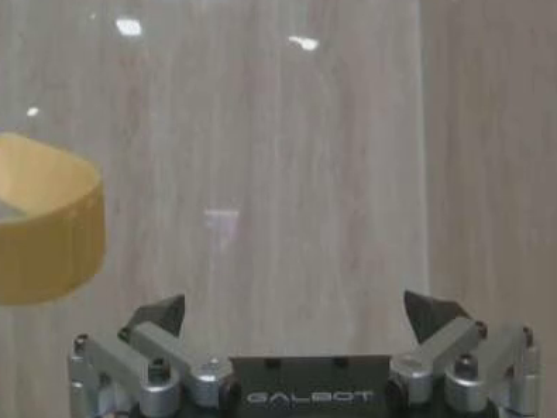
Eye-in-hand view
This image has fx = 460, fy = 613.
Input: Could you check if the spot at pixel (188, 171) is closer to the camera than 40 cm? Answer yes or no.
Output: no
